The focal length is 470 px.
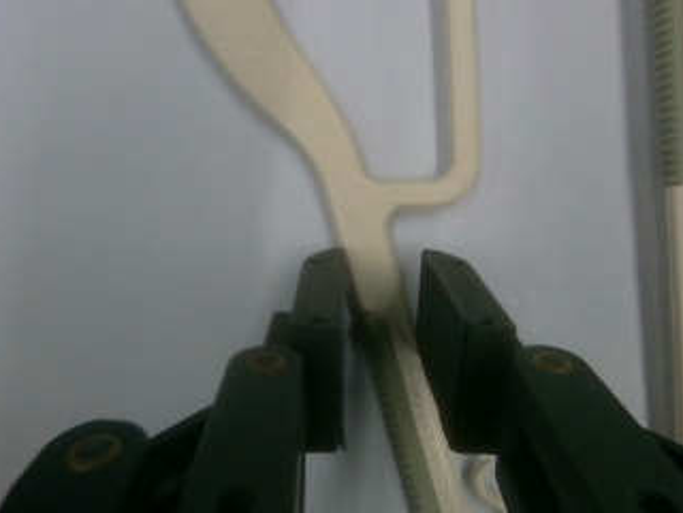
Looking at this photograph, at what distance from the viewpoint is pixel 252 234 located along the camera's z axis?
90 mm

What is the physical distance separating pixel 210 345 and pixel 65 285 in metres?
0.029

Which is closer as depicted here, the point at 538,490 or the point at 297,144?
the point at 538,490

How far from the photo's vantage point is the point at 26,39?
0.280 feet

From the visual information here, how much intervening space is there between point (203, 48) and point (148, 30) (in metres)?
0.011

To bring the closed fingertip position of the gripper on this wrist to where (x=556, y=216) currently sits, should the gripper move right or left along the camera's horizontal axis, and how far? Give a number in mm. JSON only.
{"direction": "right", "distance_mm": 36}

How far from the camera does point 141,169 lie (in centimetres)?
8.7

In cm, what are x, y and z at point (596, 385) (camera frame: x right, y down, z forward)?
(3.4, 1.7, 6.1)

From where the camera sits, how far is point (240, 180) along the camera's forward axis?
8.9 cm

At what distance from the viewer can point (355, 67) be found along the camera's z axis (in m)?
0.091

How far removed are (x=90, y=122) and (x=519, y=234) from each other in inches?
3.41

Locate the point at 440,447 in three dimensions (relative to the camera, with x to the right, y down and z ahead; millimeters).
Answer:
(20, 38, 93)

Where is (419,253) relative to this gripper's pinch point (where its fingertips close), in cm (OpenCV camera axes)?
(0.8, -0.7, -1.8)

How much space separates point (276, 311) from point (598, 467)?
6.0 centimetres

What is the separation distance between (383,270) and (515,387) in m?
0.035

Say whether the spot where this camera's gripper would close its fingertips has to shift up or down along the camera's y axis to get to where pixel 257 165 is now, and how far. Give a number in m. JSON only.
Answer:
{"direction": "up", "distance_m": 0.024}

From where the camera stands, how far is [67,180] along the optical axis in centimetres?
8.6

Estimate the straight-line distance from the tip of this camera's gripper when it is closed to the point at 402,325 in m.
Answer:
0.022

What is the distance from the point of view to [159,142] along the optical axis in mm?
88

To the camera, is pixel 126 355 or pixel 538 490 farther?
pixel 126 355

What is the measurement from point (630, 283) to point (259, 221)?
3.09 inches

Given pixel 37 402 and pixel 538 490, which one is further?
pixel 37 402

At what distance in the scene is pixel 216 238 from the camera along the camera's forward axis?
0.089m

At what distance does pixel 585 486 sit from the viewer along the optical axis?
4.6cm

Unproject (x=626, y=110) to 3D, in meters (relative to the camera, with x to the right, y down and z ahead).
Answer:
(0.059, -0.031, 0.097)
